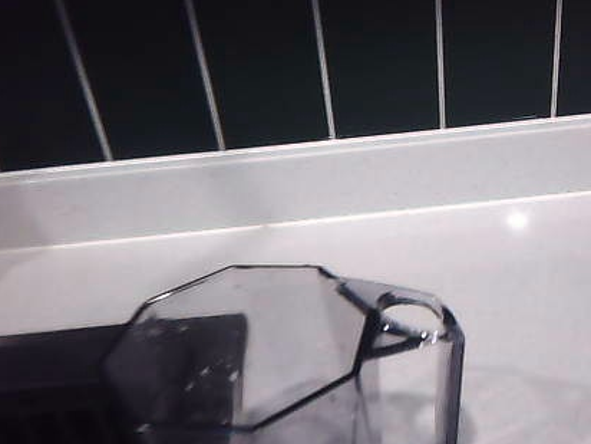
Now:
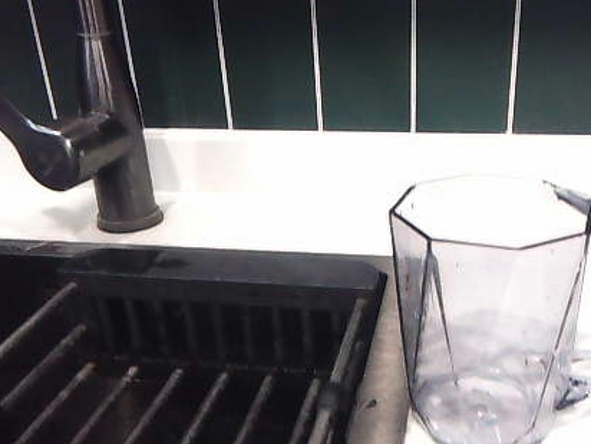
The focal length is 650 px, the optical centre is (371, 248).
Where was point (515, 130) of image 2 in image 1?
[339, 133]
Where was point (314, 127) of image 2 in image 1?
[101, 158]
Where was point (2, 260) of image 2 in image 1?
out of view
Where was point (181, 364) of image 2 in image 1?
out of view
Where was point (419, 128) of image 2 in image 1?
[229, 144]
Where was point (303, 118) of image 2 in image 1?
[85, 150]
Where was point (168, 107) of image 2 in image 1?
out of view
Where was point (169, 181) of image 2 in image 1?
out of view
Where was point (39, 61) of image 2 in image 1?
out of view
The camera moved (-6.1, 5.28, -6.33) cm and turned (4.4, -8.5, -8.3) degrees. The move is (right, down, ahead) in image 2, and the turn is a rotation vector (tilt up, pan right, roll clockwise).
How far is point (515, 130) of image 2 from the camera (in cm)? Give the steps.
Match in image 1: (339, 133)
Lens distortion: small
With the camera's turn undone = (339, 133) rotated by (-4.4, 8.5, 8.3) degrees = (449, 187)
Shift in x = 449 − 515 = -66 px
Pixels from centre = 449 − 371 = 78 px
Depth = (focal length × move right − pixels from centre × move ahead) ÷ shift = (650 × (-6.1) − 78 × (-6.33)) ÷ (-66) = (-3965 − (-493.74)) ÷ (-66) = -3471.26 ÷ (-66) = 52.6 cm
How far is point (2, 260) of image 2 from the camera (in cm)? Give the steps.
Match in image 1: out of view, so can't triangulate
Depth ≈ 46.0 cm
